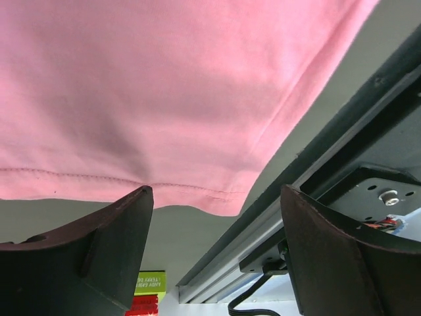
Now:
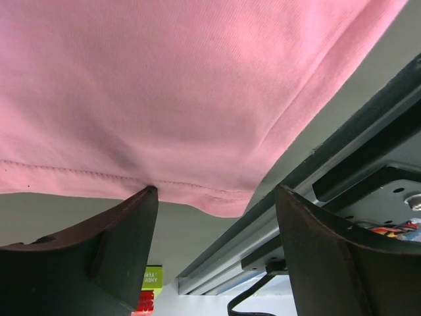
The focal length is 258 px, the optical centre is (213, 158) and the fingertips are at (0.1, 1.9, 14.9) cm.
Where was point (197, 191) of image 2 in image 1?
[199, 192]
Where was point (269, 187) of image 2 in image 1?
[261, 188]
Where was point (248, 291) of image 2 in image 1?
[247, 292]
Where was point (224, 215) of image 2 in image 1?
[223, 214]
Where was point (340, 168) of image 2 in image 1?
[322, 170]
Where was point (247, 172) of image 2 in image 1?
[242, 174]
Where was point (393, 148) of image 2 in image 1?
[364, 151]
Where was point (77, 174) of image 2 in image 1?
[97, 180]
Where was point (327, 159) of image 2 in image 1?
[312, 163]
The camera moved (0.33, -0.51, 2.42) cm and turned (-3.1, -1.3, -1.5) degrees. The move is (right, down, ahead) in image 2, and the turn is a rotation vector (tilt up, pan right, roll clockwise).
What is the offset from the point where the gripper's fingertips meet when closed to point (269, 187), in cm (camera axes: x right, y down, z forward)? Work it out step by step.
Match in image 1: (261, 188)
Lens distortion: small, but the parallax is too slight for a reliable depth
Estimated depth ≈ 15.8 cm
Right of the camera = (x - centre x) * depth / focal length = (269 - 213) * 15.8 / 258 = 3.4 cm
Down from the camera = (y - centre y) * depth / focal length = (187 - 158) * 15.8 / 258 = 1.8 cm
Offset = (right, down, depth) - fingertips = (3.4, 1.8, 15.8) - (0.1, 1.9, 14.9) = (3.3, -0.1, 0.9) cm
Is that point where the fingertips would close? maybe
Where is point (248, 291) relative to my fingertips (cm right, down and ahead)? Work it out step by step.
Match in image 1: (247, 292)
Lens distortion: small
With the camera's turn undone = (247, 292) rotated by (3.1, 1.3, 1.5) degrees = (249, 276)
Disparity in y = 276 - 291 = -15 px
Pixels from centre = 276 - 158 = 118 px
Depth = (focal length * move down - pixels from centre * move ahead) / disparity = (258 * (-0.51) - 118 * 2.42) / (-15) = (-131.58 - 285.56) / (-15) = -417.14 / (-15) = 27.8 cm
Right of the camera = (x - centre x) * depth / focal length = (248 - 213) * 27.8 / 258 = 3.8 cm
Down from the camera = (y - centre y) * depth / focal length = (291 - 158) * 27.8 / 258 = 14.3 cm
Offset = (right, down, depth) - fingertips = (3.8, 14.3, 27.8) - (0.1, 1.9, 14.9) = (3.7, 12.4, 12.9) cm
Is that point where the fingertips would close? no
